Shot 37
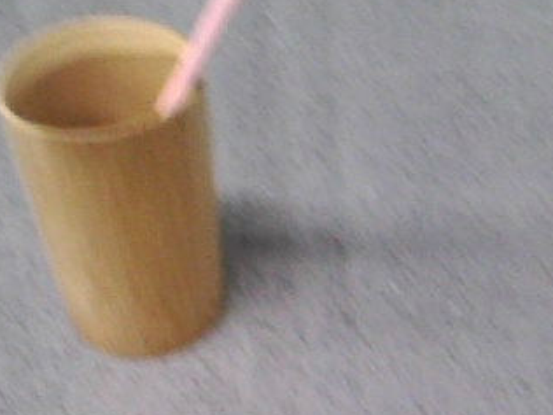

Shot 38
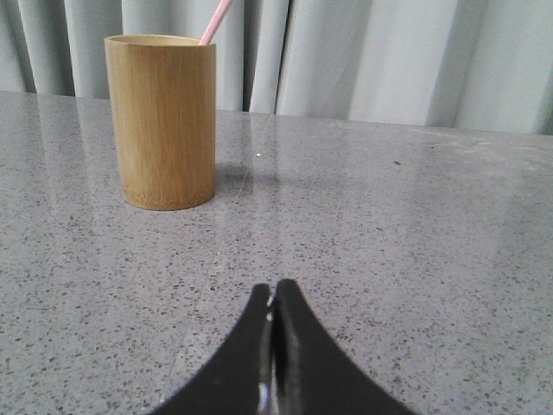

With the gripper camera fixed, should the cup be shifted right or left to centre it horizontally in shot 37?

Right

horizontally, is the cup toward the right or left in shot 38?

Left

